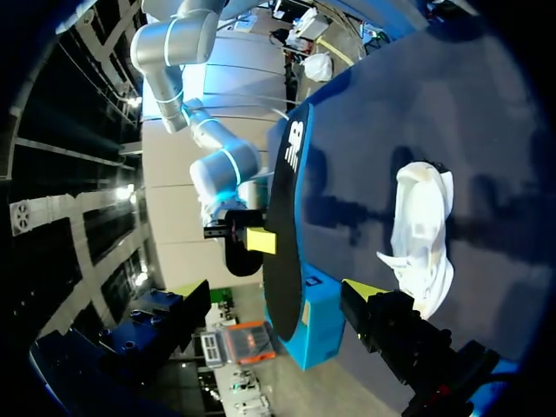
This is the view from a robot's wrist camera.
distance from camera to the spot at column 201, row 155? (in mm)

1957

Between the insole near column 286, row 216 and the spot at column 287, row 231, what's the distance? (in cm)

1.4

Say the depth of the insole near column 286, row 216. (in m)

0.171

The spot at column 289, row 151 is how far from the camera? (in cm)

17.8

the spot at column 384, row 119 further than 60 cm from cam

no

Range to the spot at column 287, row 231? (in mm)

169

